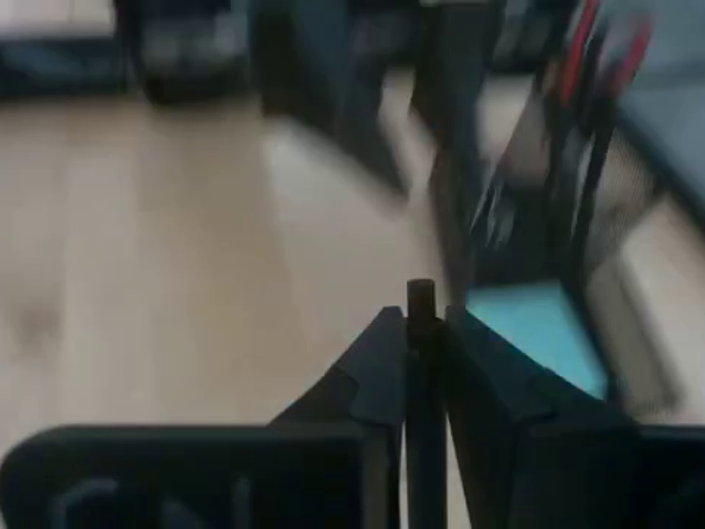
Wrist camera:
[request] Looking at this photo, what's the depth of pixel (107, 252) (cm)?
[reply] 30.5 cm
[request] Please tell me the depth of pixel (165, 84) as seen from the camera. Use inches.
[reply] 14.9 in
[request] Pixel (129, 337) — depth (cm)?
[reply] 27.7 cm
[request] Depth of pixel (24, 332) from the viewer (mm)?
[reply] 272 mm
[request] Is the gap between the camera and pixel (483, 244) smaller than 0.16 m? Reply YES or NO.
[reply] NO
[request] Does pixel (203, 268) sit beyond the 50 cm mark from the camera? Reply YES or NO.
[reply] NO
